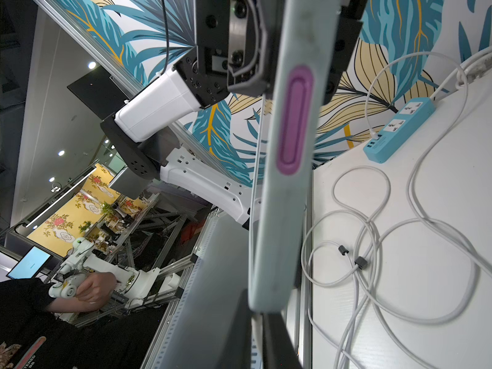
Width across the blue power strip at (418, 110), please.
5.1 centimetres
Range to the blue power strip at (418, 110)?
44.5 centimetres
